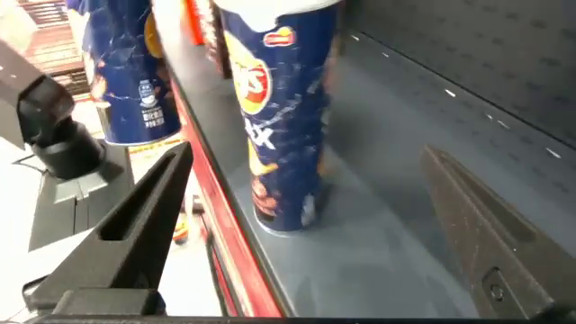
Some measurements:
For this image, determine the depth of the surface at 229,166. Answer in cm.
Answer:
34.8 cm
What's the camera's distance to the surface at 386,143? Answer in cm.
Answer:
37.6 cm
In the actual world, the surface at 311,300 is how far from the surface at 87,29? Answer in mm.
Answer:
267 mm
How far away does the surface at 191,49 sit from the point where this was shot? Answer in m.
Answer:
0.570 m
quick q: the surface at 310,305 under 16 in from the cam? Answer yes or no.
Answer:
yes
